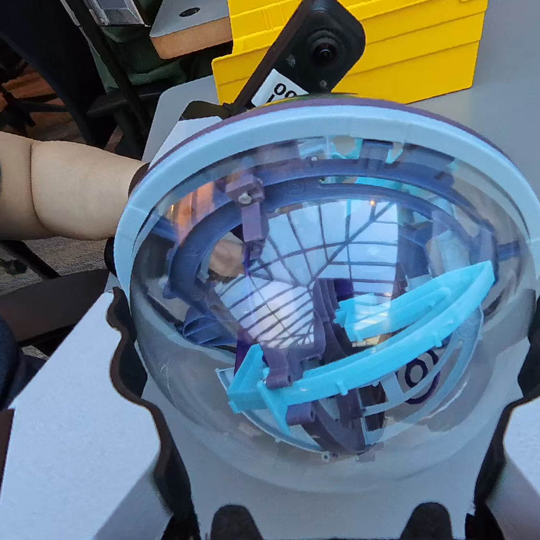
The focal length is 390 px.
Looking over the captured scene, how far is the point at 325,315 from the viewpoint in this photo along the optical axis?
0.11 meters

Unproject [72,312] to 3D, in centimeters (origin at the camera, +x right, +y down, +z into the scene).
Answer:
(-23.7, 5.7, 52.6)

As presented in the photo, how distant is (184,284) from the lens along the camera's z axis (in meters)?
0.12

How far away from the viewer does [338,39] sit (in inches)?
9.62

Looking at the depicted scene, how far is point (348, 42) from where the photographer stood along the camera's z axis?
24.5 cm

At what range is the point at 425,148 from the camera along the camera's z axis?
0.10 meters

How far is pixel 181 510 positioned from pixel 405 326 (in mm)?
197

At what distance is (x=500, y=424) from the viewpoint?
6.6 cm

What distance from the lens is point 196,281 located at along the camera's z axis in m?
0.12

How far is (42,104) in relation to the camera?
267.4cm

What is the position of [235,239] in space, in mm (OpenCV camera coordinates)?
(-8, -8, 116)

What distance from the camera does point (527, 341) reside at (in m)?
0.12

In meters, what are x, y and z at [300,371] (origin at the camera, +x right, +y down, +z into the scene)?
(0.010, 0.030, 0.109)
